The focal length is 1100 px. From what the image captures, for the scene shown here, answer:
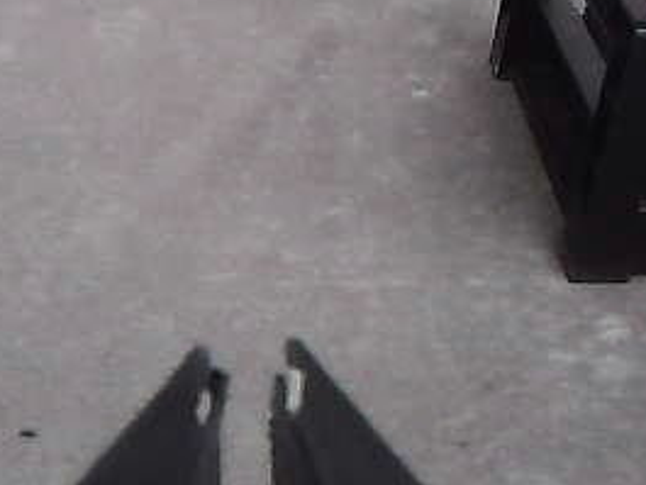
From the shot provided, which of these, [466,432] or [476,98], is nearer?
[466,432]

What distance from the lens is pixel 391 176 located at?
34.8 cm

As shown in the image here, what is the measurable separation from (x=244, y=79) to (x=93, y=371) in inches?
5.72

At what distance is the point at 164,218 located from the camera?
1.060ft

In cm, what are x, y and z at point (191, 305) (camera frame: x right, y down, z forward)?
(-3.5, 1.7, 29.5)

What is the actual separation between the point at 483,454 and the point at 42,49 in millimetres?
220

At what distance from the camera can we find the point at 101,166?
1.117ft

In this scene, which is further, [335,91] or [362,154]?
[335,91]

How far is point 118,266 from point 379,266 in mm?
73

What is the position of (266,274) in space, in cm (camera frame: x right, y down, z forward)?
(-1.5, 0.9, 30.8)

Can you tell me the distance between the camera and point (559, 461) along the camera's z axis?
10.52 inches

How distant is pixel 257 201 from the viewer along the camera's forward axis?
33.3 cm

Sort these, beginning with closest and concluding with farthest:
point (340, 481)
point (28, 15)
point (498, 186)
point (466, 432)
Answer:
point (340, 481), point (466, 432), point (498, 186), point (28, 15)

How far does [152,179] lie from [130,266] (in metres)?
0.041

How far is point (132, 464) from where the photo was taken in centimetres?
9.9

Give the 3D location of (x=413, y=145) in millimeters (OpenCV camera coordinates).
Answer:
(29, -32, 362)

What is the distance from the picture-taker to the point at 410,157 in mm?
357

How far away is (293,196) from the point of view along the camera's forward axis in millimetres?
336

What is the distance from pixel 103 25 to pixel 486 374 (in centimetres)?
20.8

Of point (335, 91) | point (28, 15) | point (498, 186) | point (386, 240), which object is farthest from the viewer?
point (28, 15)

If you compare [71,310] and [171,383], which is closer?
[171,383]

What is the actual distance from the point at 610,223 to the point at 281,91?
127 millimetres

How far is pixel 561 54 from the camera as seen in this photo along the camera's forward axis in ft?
1.108
